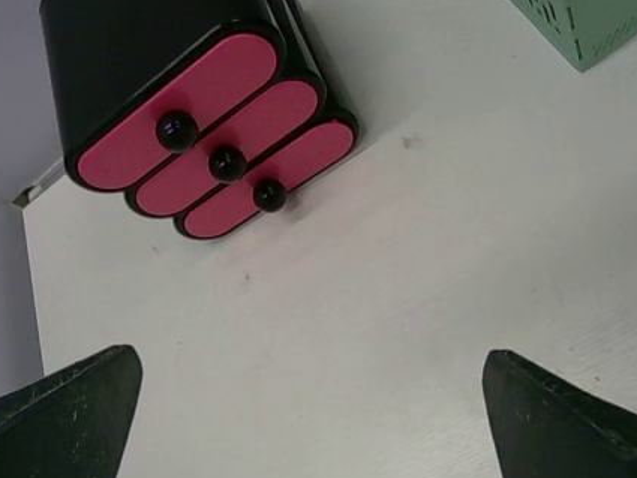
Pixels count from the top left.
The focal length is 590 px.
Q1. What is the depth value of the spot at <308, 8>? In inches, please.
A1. 24.9 in, roughly.

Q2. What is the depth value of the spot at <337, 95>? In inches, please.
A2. 20.1 in, roughly.

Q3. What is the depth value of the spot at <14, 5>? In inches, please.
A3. 24.0 in, roughly.

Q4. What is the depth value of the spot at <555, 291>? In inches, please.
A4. 16.0 in, roughly.

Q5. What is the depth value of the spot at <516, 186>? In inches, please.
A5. 17.7 in, roughly.

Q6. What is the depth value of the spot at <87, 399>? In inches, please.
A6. 4.7 in, roughly.

